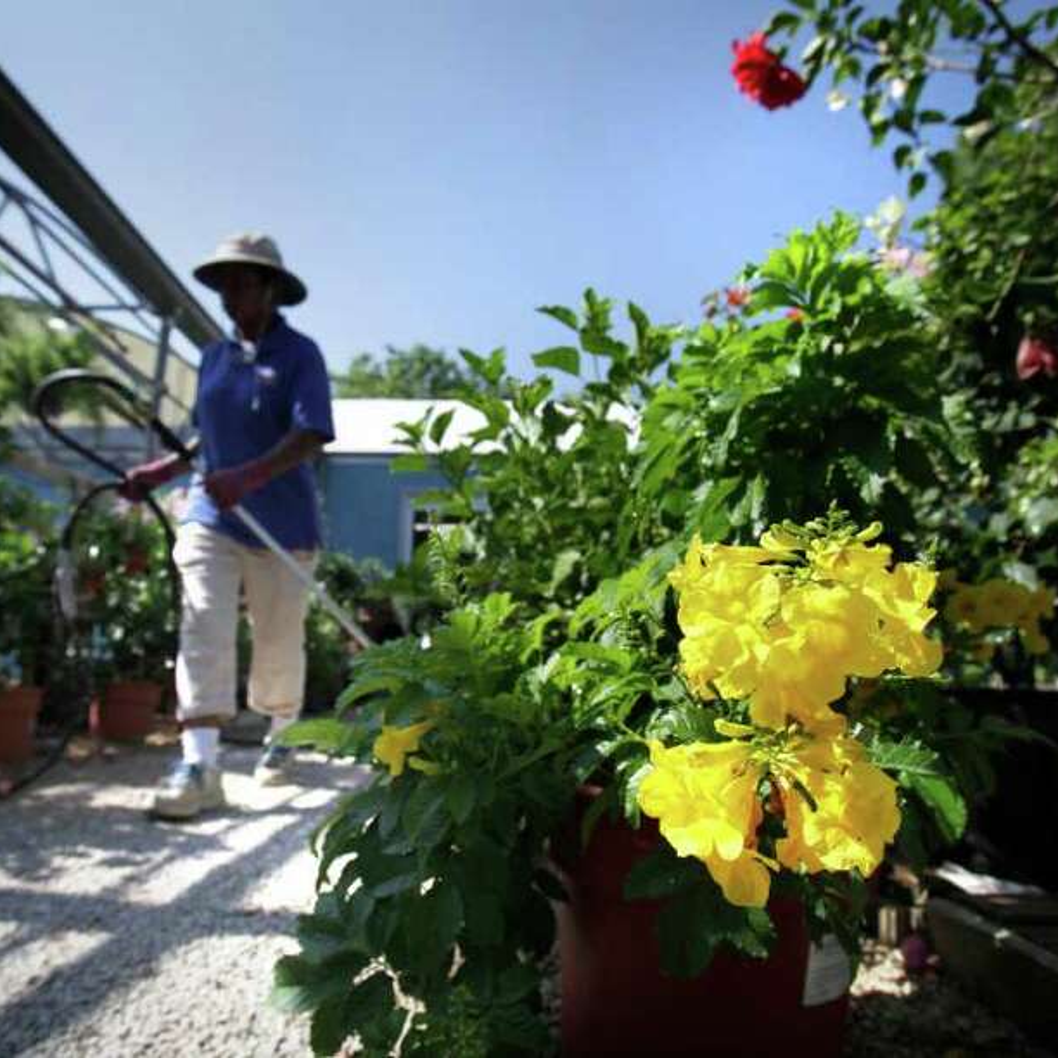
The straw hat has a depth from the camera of 2.9 m.
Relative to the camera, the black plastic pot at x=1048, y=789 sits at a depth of 1.9 m.
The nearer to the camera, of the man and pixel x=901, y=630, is pixel x=901, y=630.
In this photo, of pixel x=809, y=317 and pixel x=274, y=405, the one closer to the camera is pixel x=809, y=317.
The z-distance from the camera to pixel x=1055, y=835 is 1.9 m.
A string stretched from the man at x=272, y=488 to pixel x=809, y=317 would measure 1.9 m.
